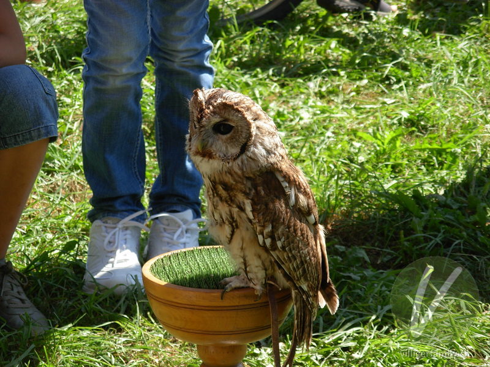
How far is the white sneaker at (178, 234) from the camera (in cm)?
413.3
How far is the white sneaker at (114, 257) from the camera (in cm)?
410.3
